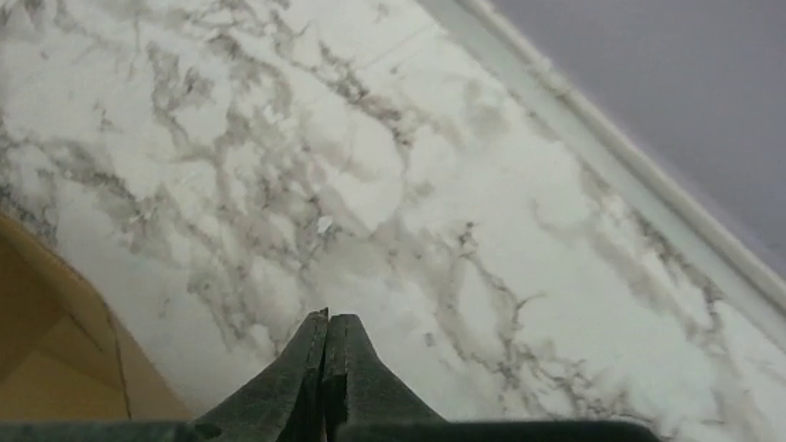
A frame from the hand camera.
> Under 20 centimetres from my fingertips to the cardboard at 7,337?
Yep.
